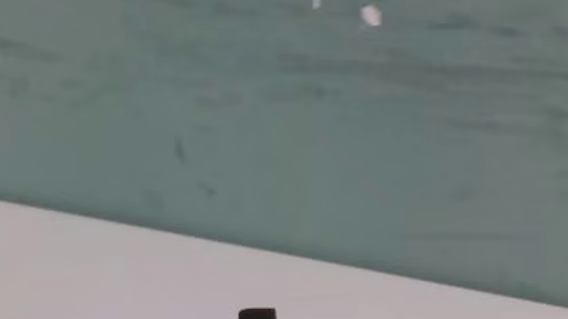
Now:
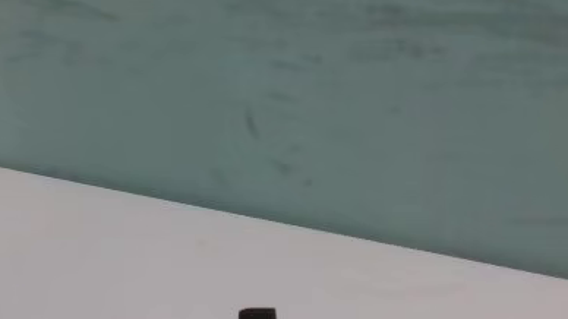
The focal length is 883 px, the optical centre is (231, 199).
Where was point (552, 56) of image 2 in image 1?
[428, 98]
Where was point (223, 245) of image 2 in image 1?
[154, 259]
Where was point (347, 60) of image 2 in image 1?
[261, 99]
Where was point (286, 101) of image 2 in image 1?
[208, 133]
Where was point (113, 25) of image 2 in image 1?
[52, 64]
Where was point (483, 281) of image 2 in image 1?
[377, 286]
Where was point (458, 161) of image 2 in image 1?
[355, 185]
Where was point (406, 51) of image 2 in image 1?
[309, 92]
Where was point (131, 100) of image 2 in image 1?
[69, 130]
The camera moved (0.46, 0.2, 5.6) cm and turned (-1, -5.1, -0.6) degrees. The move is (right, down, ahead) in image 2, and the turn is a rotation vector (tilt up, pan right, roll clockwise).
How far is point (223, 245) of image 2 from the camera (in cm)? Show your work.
Same point in image 1: (154, 259)
Lens distortion: small
Corrected for the turn = (154, 259) rotated by (1, 5.1, 0.6) degrees = (232, 243)
Disparity in x = 232 - 223 = 9 px, too small to triangulate
Depth ≈ 40.0 cm
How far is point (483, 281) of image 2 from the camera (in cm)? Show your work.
Same point in image 1: (377, 286)
Lens distortion: small
Corrected for the turn = (377, 286) rotated by (1, 5.1, 0.6) degrees = (458, 274)
Disparity in x = 458 - 483 = -25 px
Pixels from centre = 458 - 231 = 227 px
Depth = (focal length * move right - pixels from centre * move ahead) / disparity = (883 * 0.46 - 227 * 5.6) / (-25) = (406.18 - 1271.2) / (-25) = -865.02 / (-25) = 34.6 cm
